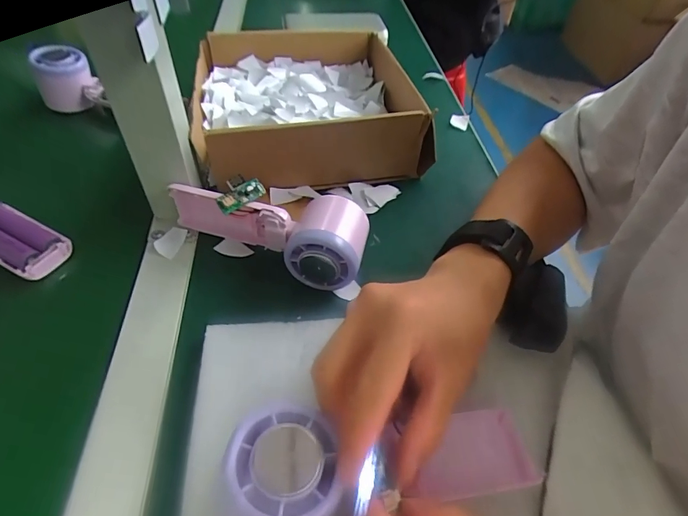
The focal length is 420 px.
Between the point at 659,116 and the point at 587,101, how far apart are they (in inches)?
4.27

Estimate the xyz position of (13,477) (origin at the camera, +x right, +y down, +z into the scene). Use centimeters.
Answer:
(-26.2, 17.4, 33.1)

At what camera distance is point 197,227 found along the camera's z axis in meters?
0.362

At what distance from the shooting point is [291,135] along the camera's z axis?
35.8 centimetres

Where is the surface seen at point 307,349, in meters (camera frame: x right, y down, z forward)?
(-0.025, 0.063, 0.287)

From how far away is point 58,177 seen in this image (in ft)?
1.792

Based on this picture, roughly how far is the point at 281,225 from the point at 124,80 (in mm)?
141

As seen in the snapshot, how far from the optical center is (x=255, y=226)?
34.2cm

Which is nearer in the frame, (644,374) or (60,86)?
(644,374)

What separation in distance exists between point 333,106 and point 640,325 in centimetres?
33.3

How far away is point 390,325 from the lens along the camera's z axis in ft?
0.649

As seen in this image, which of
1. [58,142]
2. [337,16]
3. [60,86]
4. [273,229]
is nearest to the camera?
[273,229]

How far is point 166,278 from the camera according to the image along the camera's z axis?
1.080 feet

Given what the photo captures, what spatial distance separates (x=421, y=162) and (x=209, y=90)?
0.224 metres

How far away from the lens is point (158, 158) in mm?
329

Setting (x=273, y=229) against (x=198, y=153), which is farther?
(x=198, y=153)

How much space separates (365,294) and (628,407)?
0.607ft

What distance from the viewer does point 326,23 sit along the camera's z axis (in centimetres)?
60.6

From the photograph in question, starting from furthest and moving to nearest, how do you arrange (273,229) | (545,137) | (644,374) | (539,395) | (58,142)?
(58,142) → (545,137) → (273,229) → (539,395) → (644,374)

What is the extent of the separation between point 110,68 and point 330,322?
22.2 centimetres

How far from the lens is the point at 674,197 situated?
251 mm

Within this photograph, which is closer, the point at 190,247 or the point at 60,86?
the point at 190,247

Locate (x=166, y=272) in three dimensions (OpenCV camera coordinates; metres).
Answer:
(-0.142, 0.012, 0.333)
